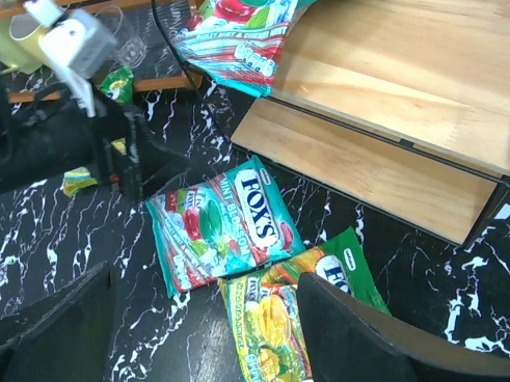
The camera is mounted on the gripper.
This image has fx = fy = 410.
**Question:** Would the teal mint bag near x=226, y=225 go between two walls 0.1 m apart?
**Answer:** No

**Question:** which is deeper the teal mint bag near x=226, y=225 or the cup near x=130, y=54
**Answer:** cup

